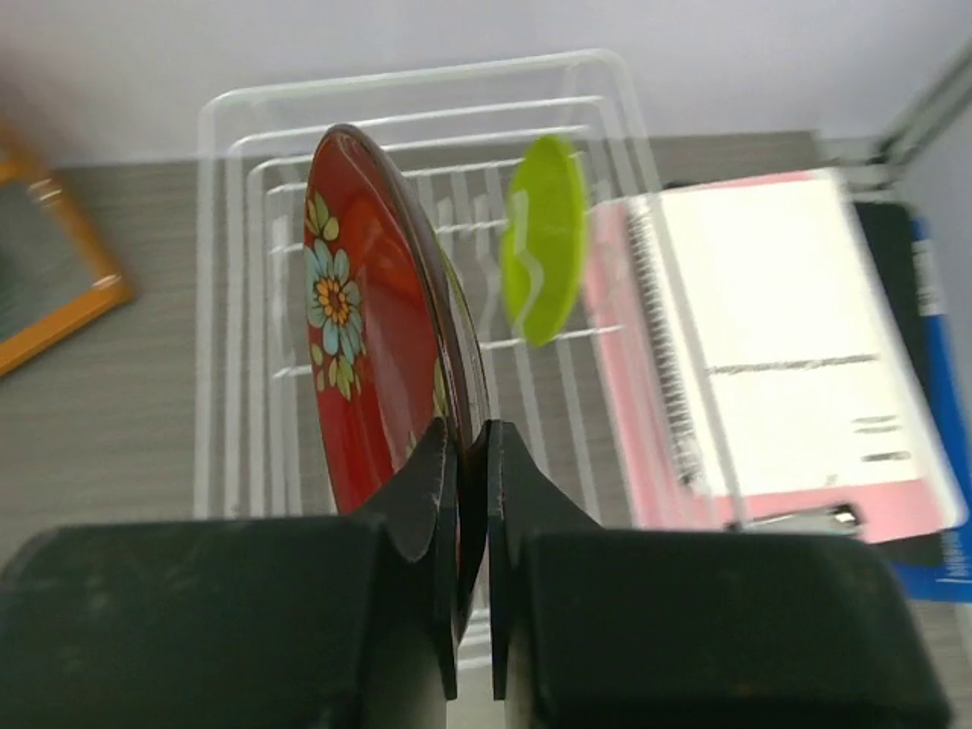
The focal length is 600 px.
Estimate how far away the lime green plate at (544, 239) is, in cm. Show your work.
Actual size ≈ 14.1 cm
Edge pixels: (530, 341), (559, 138)
Size in the image = sqrt((559 - 530)^2 + (341 - 138)^2) = 205 px
Depth = focal length * actual size / size in the image = 600 * 14.1 / 205 = 41.3 cm
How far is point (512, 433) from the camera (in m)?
0.130
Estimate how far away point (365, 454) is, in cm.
22.4
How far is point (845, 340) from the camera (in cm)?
46.6
